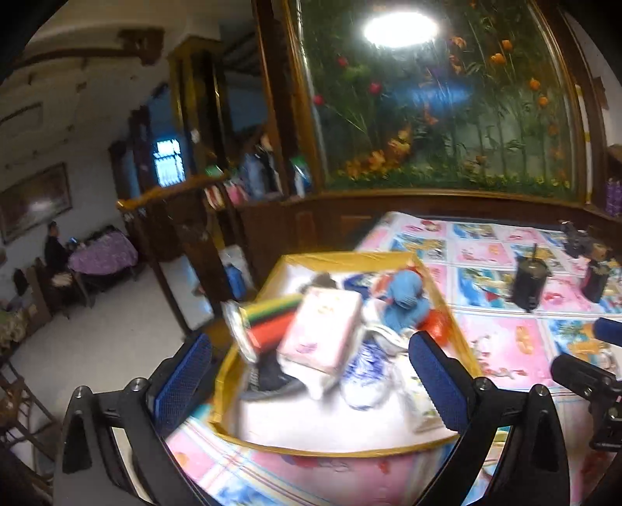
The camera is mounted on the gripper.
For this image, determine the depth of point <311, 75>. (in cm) Somewhere near 127.8 centimetres.
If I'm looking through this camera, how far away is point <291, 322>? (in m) Maybe 0.244 metres.
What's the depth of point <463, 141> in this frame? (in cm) Looks like 105.1 centimetres.
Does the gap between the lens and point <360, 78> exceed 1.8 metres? nope
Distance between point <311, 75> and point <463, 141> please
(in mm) approx 1087 millimetres
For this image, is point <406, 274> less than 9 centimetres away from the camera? nope
